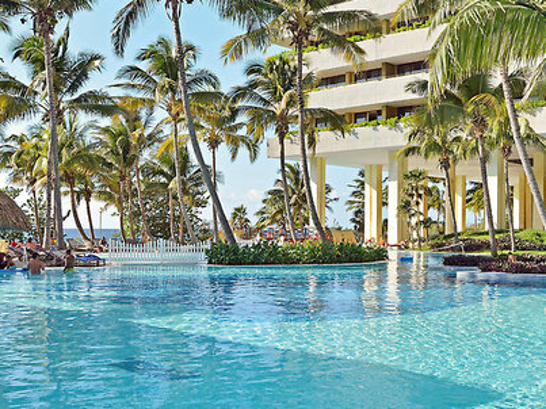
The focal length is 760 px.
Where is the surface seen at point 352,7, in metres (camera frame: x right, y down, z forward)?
(4.41, -10.89, 40.87)

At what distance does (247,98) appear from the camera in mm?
33084

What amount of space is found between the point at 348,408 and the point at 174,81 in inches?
1041

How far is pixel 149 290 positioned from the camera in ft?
67.8

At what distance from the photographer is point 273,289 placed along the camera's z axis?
2036 cm

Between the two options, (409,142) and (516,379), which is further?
(409,142)

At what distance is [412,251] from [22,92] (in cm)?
1993

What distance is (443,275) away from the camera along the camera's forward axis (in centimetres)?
2443

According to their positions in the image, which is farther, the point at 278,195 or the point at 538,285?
the point at 278,195

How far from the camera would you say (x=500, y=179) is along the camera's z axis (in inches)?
1439

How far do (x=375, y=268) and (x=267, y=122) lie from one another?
31.1 feet

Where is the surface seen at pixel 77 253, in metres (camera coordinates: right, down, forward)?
(-8.04, 2.00, 32.08)

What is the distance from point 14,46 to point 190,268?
1327cm

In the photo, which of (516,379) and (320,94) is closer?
(516,379)

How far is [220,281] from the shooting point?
23.3m

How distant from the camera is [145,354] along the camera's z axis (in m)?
11.2

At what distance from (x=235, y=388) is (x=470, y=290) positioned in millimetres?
11895

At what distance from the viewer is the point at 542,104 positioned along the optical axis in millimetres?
32414

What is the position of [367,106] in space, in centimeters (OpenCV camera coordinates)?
(514, -532, 4038)

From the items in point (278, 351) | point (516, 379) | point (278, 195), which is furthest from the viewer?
point (278, 195)

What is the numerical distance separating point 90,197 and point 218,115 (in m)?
19.5

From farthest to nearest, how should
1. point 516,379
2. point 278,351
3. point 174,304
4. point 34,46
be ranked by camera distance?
1. point 34,46
2. point 174,304
3. point 278,351
4. point 516,379

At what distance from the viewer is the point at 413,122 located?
114 ft
